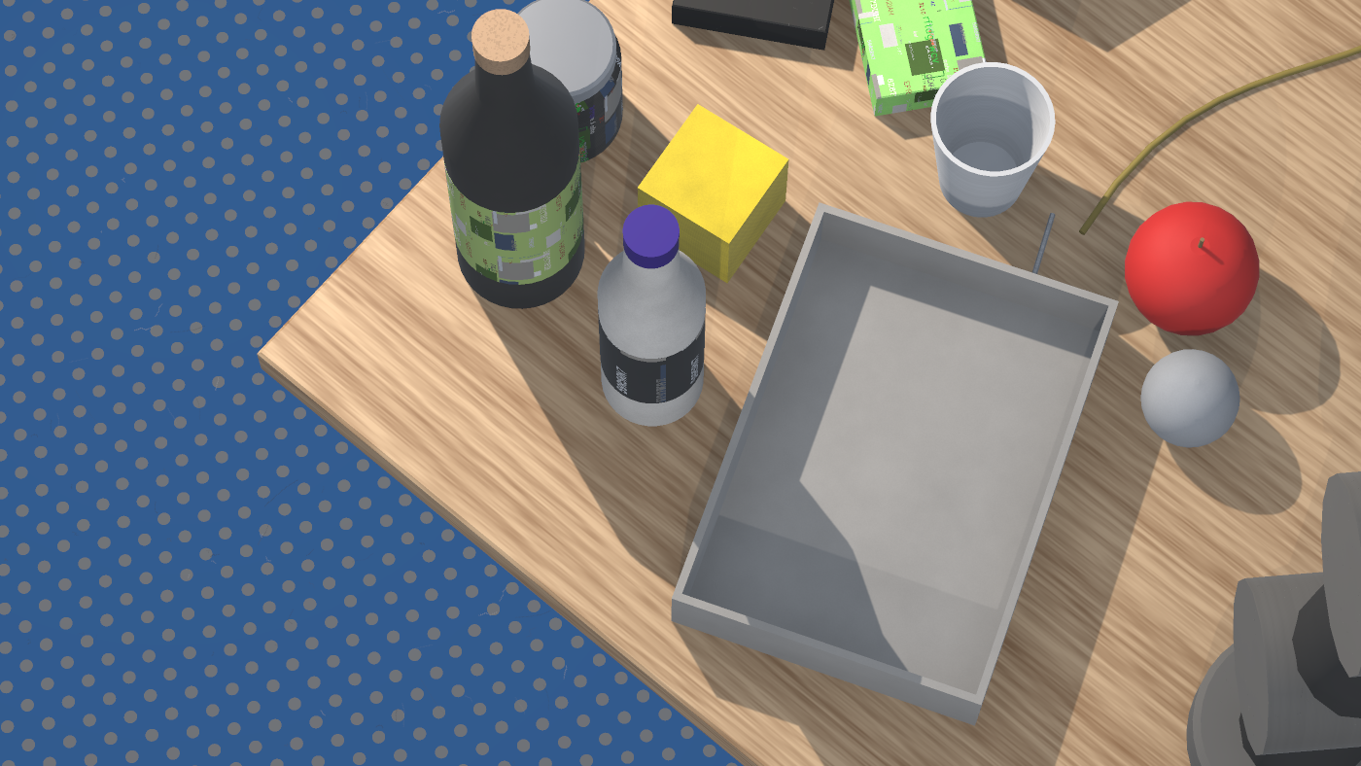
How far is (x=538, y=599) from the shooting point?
305.6 centimetres

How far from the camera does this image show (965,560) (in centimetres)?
219.7

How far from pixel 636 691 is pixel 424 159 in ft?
1.613

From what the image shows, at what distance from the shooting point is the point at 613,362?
2149 millimetres

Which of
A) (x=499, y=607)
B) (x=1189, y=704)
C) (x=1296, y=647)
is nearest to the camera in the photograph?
(x=1296, y=647)

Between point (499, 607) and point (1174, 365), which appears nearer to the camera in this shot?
point (1174, 365)

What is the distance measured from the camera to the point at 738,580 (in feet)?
7.191

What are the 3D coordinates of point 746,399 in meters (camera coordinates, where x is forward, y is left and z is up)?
(2.184, -0.038, -0.009)

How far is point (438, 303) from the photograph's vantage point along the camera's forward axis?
2.252m

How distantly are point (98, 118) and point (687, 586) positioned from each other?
1.192 metres

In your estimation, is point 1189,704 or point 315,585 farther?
point 315,585

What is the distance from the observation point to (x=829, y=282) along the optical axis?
2.254 m

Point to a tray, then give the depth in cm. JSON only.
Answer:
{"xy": [893, 463], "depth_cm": 221.6}

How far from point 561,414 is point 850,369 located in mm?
171

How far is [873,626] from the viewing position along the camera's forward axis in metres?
2.183

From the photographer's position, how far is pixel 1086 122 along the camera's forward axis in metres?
2.292

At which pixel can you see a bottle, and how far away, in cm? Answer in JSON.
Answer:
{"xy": [651, 323], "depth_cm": 208.2}

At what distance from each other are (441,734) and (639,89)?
2.844ft

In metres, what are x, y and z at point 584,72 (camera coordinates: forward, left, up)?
(2.192, 0.055, 0.179)
